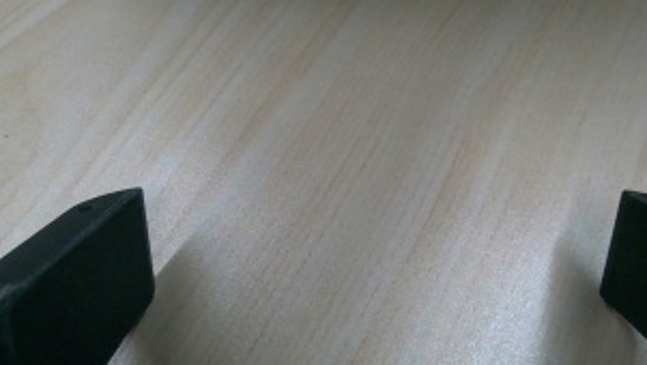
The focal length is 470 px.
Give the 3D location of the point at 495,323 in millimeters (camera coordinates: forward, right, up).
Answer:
(94, 35, -29)

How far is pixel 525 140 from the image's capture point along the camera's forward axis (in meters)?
0.112

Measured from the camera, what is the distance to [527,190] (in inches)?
4.20

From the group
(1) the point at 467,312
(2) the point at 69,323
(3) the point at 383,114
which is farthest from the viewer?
(3) the point at 383,114

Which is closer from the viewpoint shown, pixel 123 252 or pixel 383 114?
pixel 123 252

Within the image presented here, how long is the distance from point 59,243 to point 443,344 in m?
0.070

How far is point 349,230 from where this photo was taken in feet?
0.339

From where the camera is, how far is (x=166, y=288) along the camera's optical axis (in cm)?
9.8

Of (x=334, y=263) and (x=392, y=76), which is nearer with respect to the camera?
(x=334, y=263)

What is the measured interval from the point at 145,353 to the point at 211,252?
23 millimetres

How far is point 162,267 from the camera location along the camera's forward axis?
0.100 m

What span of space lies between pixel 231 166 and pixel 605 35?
0.354 feet

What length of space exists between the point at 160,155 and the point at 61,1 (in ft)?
0.208

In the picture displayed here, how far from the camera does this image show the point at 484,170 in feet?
0.358

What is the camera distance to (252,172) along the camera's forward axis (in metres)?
0.110

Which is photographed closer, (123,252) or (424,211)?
(123,252)

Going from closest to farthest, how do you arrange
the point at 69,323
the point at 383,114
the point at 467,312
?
the point at 69,323, the point at 467,312, the point at 383,114

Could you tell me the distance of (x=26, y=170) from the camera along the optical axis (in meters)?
0.111

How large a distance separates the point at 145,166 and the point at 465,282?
0.077 metres

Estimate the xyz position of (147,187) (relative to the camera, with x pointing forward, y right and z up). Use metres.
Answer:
(0.109, -0.041, -0.001)

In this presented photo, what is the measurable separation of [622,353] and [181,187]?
9.9 centimetres

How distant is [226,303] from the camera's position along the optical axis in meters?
0.097

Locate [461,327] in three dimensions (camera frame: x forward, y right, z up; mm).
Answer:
(94, 28, -29)
